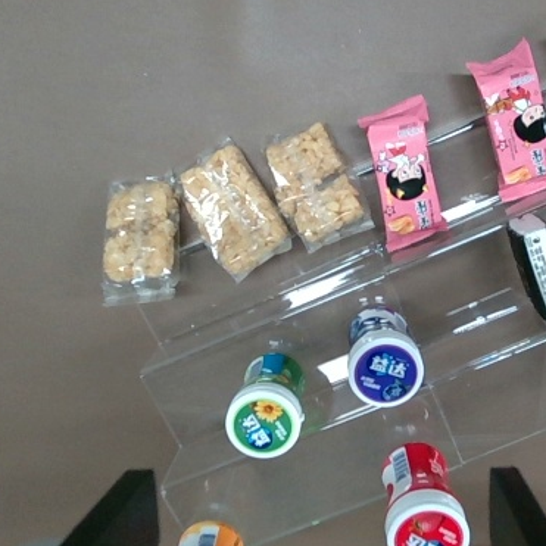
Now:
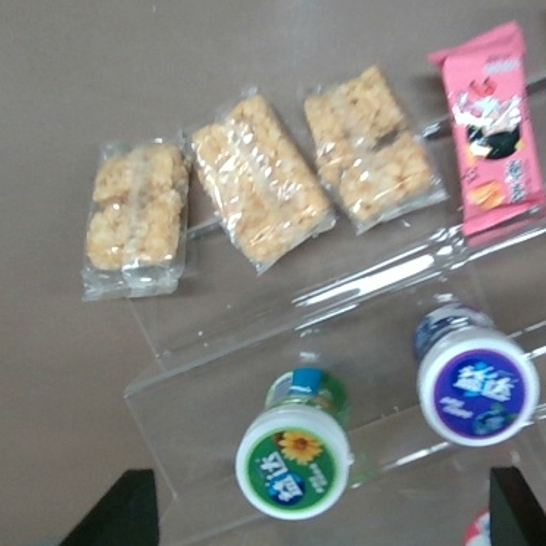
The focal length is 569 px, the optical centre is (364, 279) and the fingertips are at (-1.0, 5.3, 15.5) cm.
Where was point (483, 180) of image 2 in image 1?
[399, 214]
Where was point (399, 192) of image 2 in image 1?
[338, 222]
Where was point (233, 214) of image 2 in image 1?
[214, 237]
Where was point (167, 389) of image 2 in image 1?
[171, 370]
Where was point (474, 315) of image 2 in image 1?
[390, 315]
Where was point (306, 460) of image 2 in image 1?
[272, 419]
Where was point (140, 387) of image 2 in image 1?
[151, 370]
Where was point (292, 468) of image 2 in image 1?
[263, 425]
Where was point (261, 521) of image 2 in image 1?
[243, 460]
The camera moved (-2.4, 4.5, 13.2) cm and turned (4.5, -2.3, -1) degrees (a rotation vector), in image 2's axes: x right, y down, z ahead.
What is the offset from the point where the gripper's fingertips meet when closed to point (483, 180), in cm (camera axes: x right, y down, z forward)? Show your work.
In image 1: (399, 214)
Lens distortion: small
Without the rotation = (399, 214) rotated by (-4.5, 2.3, 1) degrees = (422, 260)
Parallax in y = 260 - 180 = 80 px
Pixels from centre = 260 - 279 = -19 px
Depth = (focal length * move down - pixels from centre * move ahead) / parallax = (569 * 4.5 - (-19) * 13.2) / 80 = (2560.5 - (-250.8)) / 80 = 2811.3 / 80 = 35.1 cm
Right of the camera = (x - centre x) * depth / focal length = (483 - 364) * 35.1 / 569 = 7.3 cm
Down from the camera = (y - centre y) * depth / focal length = (180 - 279) * 35.1 / 569 = -6.1 cm
Offset = (right, down, depth) - fingertips = (7.3, -6.1, 35.1) - (-1.0, 5.3, 15.5) = (8.3, -11.4, 19.6) cm
Between the fingers? no
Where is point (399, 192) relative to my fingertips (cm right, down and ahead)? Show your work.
In image 1: (338, 222)
Lens distortion: small
Without the rotation = (338, 222) rotated by (-4.5, 2.3, 1) degrees = (362, 267)
Parallax in y = 267 - 192 = 75 px
Pixels from centre = 267 - 279 = -12 px
Depth = (focal length * move down - pixels from centre * move ahead) / parallax = (569 * 4.5 - (-12) * 13.2) / 75 = (2560.5 - (-158.4)) / 75 = 2718.9 / 75 = 36.3 cm
Right of the camera = (x - centre x) * depth / focal length = (399 - 364) * 36.3 / 569 = 2.2 cm
Down from the camera = (y - centre y) * depth / focal length = (192 - 279) * 36.3 / 569 = -5.6 cm
Offset = (right, down, depth) - fingertips = (2.2, -5.6, 36.3) - (-1.0, 5.3, 15.5) = (3.2, -10.9, 20.8) cm
Between the fingers? no
